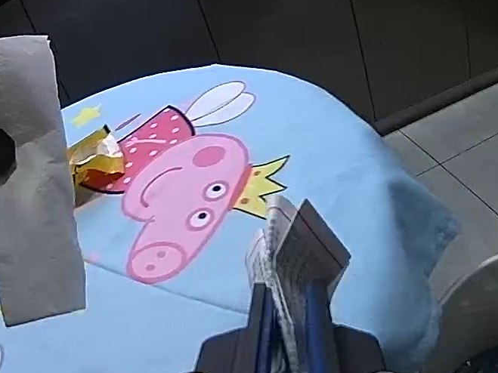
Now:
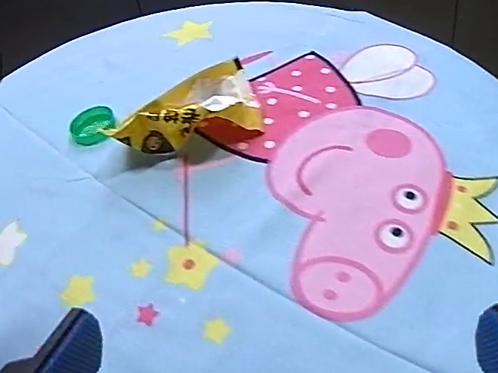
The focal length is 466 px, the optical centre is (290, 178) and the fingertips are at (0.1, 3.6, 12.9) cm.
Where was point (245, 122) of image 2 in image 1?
[108, 169]
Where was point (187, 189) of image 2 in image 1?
[73, 224]
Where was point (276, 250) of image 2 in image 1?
[121, 248]
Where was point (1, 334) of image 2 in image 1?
out of view
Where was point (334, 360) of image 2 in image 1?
[149, 309]
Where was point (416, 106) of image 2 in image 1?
[235, 123]
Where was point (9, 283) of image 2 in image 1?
out of view
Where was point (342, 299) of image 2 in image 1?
[158, 268]
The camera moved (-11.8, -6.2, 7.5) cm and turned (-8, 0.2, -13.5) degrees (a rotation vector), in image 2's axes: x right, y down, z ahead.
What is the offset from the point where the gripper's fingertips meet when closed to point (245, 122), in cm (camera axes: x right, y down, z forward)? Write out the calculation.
Same point in image 1: (108, 169)
Lens distortion: too large to triangulate
Depth by eye ≈ 30.5 cm
Right of the camera = (x − centre x) × depth ÷ focal length = (245 − 290) × 30.5 ÷ 466 = -2.9 cm
Down from the camera = (y − centre y) × depth ÷ focal length = (122 − 178) × 30.5 ÷ 466 = -3.7 cm
From the fingertips = (right, down, depth) − fingertips = (-2.9, -3.7, 30.5) − (0.1, 3.6, 12.9) = (-3.0, -7.3, 17.6) cm
If I closed now, would that point be between the fingertips? no
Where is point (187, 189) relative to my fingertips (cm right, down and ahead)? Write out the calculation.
Same point in image 1: (73, 224)
Lens distortion: too large to triangulate
Depth by eye ≈ 28.1 cm
Right of the camera = (x − centre x) × depth ÷ focal length = (187 − 290) × 28.1 ÷ 466 = -6.2 cm
Down from the camera = (y − centre y) × depth ÷ focal length = (189 − 178) × 28.1 ÷ 466 = 0.7 cm
From the fingertips = (right, down, depth) − fingertips = (-6.2, 0.7, 28.1) − (0.1, 3.6, 12.9) = (-6.3, -2.9, 15.2) cm
If I closed now, would that point be between the fingertips? no
